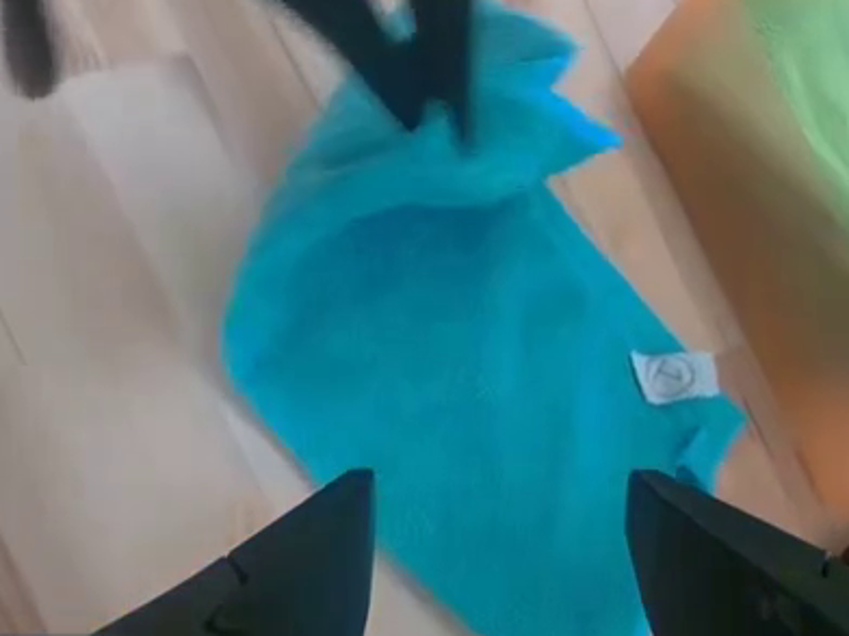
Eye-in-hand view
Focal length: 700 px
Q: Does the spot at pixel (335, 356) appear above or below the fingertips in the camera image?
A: above
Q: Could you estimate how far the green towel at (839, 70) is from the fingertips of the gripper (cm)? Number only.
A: 30.1
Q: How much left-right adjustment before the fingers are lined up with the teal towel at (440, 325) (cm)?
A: left by 1.0
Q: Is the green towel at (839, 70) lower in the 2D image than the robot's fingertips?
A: no
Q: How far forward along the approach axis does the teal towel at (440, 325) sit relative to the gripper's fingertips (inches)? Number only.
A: 5.6
